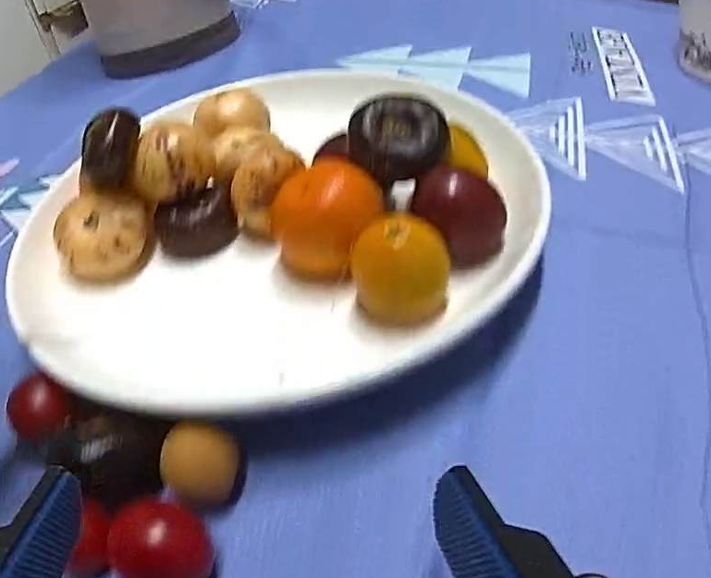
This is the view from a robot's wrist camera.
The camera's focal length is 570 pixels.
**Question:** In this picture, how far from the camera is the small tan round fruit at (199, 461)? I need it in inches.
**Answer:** 6.5 in.

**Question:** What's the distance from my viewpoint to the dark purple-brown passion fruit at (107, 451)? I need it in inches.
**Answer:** 6.4 in.

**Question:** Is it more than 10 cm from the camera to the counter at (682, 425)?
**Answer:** Yes.

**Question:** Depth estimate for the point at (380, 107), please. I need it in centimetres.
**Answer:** 23.6 cm.

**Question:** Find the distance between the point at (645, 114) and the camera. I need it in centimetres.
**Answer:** 34.7 cm.

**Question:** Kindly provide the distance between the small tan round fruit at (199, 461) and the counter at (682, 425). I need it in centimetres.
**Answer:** 16.9 cm.

